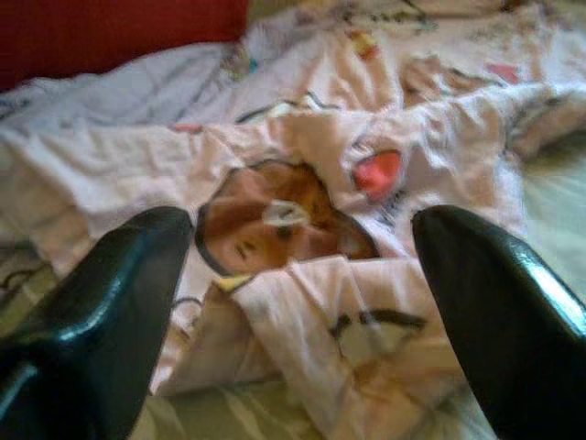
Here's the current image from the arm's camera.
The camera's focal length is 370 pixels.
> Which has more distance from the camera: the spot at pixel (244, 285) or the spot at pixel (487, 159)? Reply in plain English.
The spot at pixel (487, 159), I'd say.
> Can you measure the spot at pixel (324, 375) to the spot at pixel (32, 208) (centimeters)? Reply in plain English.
Close to 29.2 cm.
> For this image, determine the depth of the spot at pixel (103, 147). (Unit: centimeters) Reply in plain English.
I'd say 36.4 cm.
